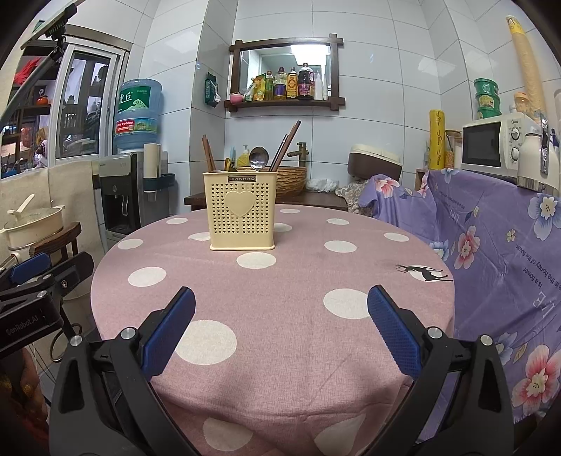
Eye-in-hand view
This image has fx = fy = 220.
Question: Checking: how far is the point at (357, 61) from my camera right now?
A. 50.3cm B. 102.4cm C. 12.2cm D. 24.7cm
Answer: B.

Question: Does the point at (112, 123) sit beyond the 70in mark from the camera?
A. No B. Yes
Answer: A.

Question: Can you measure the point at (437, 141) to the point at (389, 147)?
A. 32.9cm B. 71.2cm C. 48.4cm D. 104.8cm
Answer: A.

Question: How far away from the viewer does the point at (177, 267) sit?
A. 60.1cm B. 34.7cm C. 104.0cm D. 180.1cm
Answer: B.

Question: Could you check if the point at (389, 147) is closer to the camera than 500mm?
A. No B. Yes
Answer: A.

